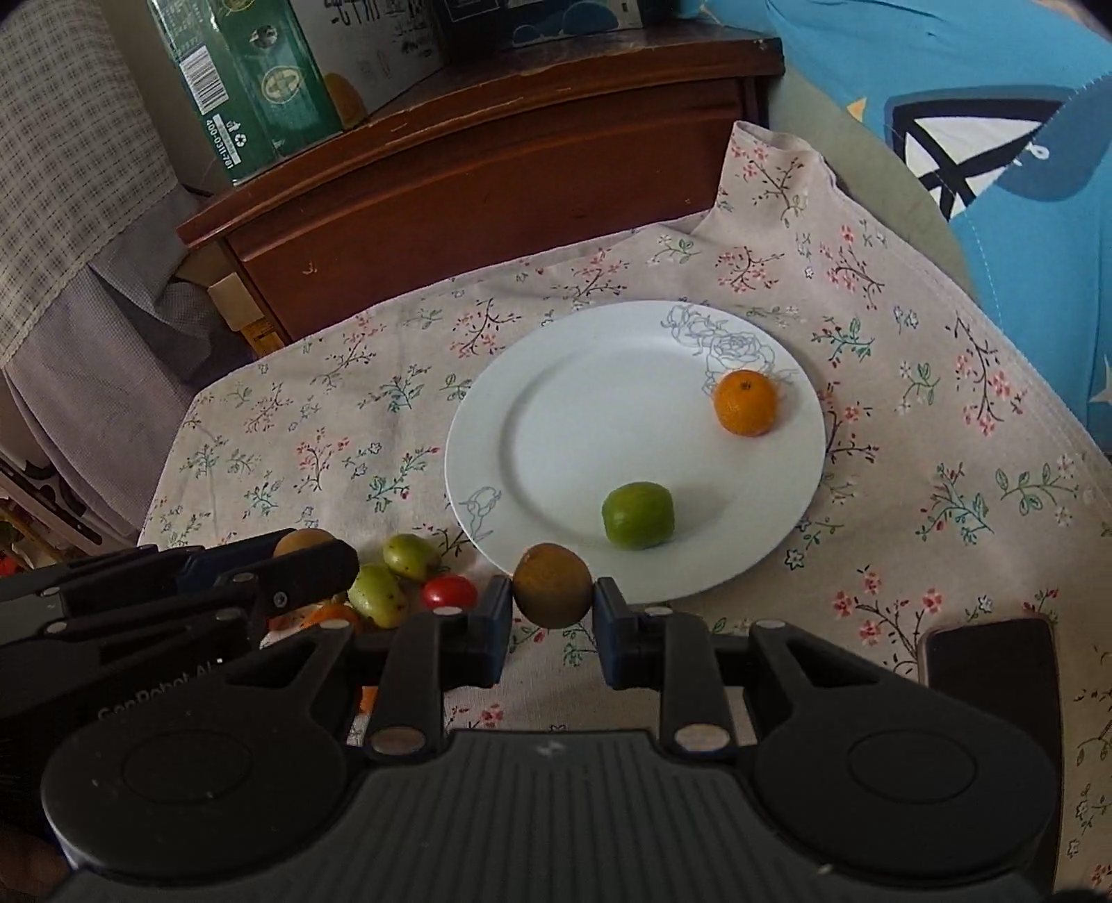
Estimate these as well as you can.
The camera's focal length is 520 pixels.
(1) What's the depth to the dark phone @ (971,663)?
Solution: 15.0 centimeters
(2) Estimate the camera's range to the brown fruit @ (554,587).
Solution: 13.9 centimeters
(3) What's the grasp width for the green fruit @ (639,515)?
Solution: 3.2 centimeters
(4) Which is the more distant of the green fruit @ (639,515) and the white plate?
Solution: the white plate
